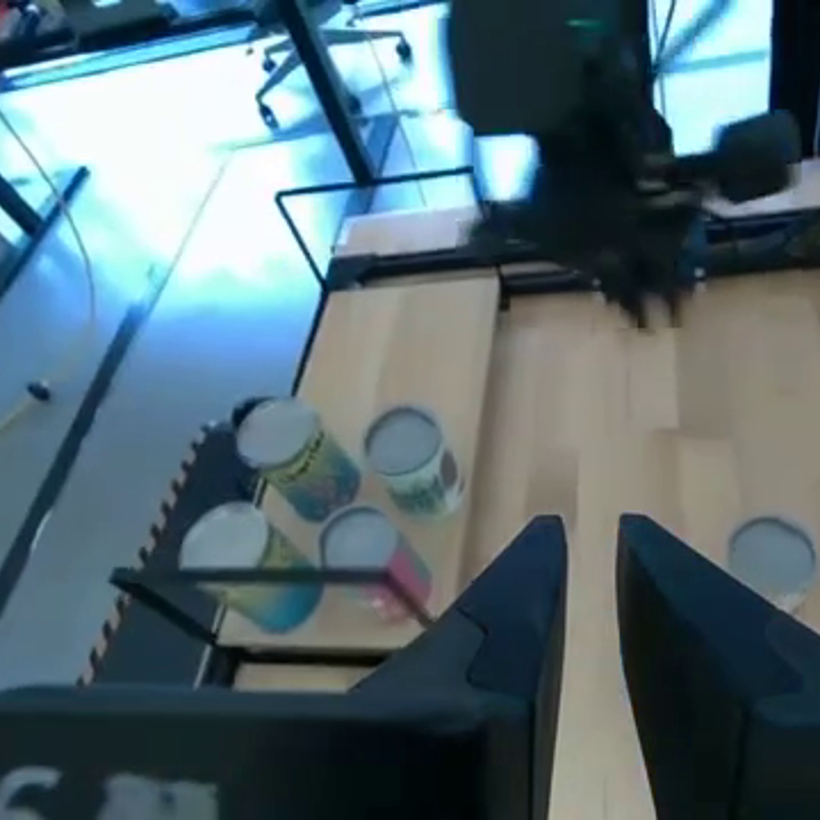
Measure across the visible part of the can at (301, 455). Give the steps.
Physical size ≈ 6.3 cm
Endpoints: (271, 487), (325, 431)
Apparent size = √((325 − 271)² + (487 − 431)²) = 78 px
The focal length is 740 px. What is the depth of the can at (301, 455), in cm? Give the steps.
Distance = focal length × physical size / apparent size = 740 × 6.3 / 78 = 59.8 cm
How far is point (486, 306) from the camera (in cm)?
77.1
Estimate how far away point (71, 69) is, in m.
3.482
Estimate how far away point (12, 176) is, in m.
2.918
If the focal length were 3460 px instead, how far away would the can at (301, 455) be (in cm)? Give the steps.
Distance = focal length × physical size / apparent size = 3460 × 6.3 / 78 = 279.5 cm
